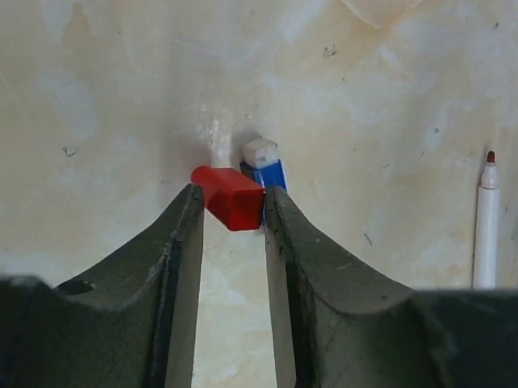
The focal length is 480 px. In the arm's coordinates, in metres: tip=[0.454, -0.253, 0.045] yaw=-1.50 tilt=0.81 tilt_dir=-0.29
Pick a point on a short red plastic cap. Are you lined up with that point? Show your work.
Short red plastic cap: at (233, 194)
Going straight down, the gripper lands at: (233, 198)
Error right in the picture ~ -0.003 m
Error up in the picture ~ 0.002 m
Picture right, in the arm's axes = (cos(yaw), sin(yaw)) = (cos(-1.50), sin(-1.50)) = (0.071, -0.997)
Picture up, in the arm's axes = (-sin(yaw), cos(yaw)) = (0.997, 0.071)
Move = error right * picture right + error up * picture up = -0.003 * (0.071, -0.997) + 0.002 * (0.997, 0.071) = (0.002, 0.003) m
Target = tip + move = (0.454, -0.253) + (0.002, 0.003) = (0.456, -0.250) m
Length of the move = sqrt(0.002**2 + 0.003**2) = 0.004 m
Lined up (within 0.02 m)? 0.004 < 0.02, so yes
